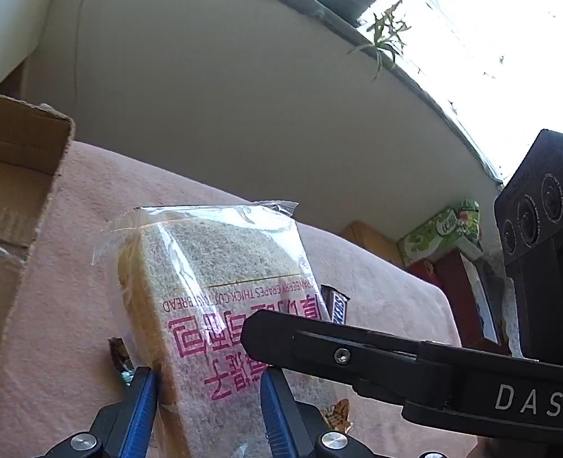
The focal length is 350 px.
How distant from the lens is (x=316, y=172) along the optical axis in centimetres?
89.4

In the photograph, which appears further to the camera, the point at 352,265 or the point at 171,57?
the point at 171,57

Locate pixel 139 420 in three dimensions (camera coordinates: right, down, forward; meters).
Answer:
(-0.037, 0.052, 0.077)

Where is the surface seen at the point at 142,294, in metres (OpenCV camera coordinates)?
(-0.047, 0.022, 0.108)

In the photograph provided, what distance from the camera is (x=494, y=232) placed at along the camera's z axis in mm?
1156

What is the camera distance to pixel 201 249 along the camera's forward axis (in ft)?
0.42

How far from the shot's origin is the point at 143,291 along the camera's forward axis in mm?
109

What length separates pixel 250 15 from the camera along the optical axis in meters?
0.57

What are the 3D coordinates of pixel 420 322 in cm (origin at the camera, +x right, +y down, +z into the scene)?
(21.3, 12.7, 47.2)

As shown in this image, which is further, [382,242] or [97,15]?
[382,242]

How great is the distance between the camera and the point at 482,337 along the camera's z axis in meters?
0.86

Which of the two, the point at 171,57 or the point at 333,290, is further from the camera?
the point at 171,57

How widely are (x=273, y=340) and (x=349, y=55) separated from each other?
69.8cm

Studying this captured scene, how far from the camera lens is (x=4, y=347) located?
144 millimetres

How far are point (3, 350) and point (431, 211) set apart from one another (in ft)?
3.70

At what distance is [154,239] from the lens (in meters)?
0.12

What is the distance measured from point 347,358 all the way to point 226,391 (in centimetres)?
4.3

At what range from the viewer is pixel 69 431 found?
0.487 feet

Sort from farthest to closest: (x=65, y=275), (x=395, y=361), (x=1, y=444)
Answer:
(x=65, y=275) → (x=1, y=444) → (x=395, y=361)

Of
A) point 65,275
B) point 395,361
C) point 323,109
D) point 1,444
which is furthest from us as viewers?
point 323,109

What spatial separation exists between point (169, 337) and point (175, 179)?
248 millimetres

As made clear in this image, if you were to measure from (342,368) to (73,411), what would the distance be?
0.17 metres

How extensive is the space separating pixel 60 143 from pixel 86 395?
18.7cm
